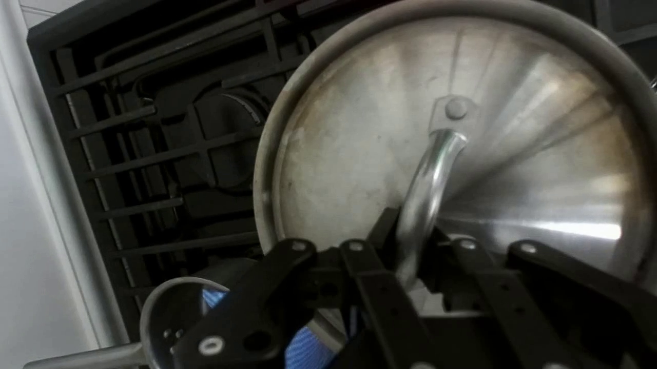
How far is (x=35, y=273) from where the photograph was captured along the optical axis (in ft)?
1.611

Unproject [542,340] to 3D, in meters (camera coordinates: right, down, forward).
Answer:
(0.043, 0.031, 0.076)

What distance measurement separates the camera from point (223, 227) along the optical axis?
1.439 feet

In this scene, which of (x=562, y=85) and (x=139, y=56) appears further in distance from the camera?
(x=139, y=56)

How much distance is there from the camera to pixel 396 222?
0.152 meters

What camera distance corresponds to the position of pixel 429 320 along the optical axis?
0.304 feet

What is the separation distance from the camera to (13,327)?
0.463 m

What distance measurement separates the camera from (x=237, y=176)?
0.405 m

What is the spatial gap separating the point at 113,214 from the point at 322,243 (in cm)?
36.6

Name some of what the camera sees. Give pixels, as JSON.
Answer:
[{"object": "lid", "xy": [360, 127]}]

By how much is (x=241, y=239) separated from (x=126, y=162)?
18.5cm

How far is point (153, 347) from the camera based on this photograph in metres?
0.363

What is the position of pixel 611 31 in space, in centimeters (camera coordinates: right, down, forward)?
(19.0, -10.6, 25.6)

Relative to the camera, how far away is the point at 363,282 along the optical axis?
100mm

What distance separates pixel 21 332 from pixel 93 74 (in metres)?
0.334

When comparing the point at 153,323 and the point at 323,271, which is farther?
the point at 153,323

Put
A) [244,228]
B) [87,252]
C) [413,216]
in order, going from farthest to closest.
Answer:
1. [87,252]
2. [244,228]
3. [413,216]

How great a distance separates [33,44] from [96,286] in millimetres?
315
